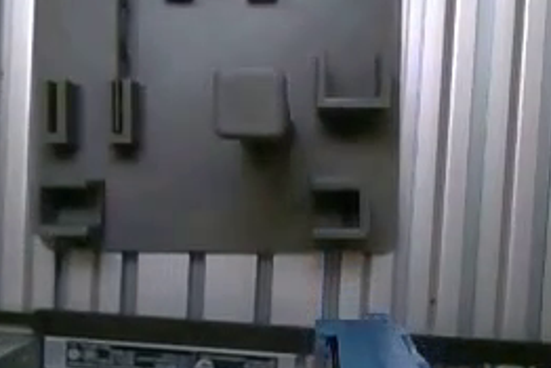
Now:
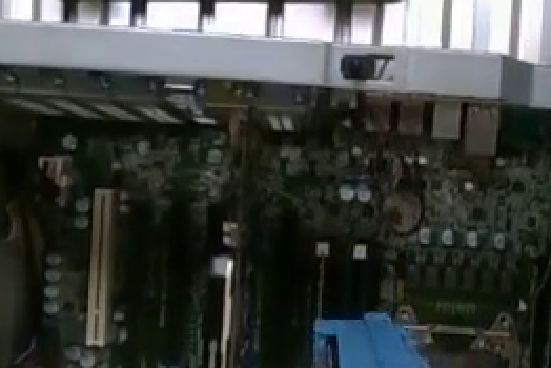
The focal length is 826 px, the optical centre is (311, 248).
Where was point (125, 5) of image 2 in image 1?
[116, 256]
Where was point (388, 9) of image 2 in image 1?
[376, 260]
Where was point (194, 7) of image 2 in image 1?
[185, 257]
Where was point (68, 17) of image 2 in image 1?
[60, 271]
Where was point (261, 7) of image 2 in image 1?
[251, 258]
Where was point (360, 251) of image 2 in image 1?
out of view
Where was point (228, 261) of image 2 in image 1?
out of view
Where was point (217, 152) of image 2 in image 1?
out of view
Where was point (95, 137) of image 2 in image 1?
out of view
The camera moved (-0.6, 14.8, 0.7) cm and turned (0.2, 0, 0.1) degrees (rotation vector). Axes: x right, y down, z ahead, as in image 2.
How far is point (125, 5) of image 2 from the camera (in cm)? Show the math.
In image 1: (116, 256)
Lens distortion: small
With the camera's turn undone = (116, 256) rotated by (-0.2, 0, -0.1) degrees = (116, 259)
Disparity in y = 259 - 5 = 254 px
Pixels from centre = 259 - 248 = 11 px
Depth = (focal length · move down - pixels from centre · move ahead) / disparity = (826 · 14.8 - 11 · 0.7) / 254 = (12224.8 - 7.7) / 254 = 12217.1 / 254 = 48.1 cm
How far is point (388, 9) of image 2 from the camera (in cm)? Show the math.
In image 1: (376, 260)
Lens distortion: small
With the camera's turn undone = (376, 260) rotated by (-0.2, 0, -0.1) degrees = (376, 263)
Disparity in y = 263 - 9 = 254 px
Pixels from centre = 263 - 248 = 15 px
Depth = (focal length · move down - pixels from centre · move ahead) / disparity = (826 · 14.8 - 15 · 0.7) / 254 = (12224.8 - 10.5) / 254 = 12214.3 / 254 = 48.1 cm
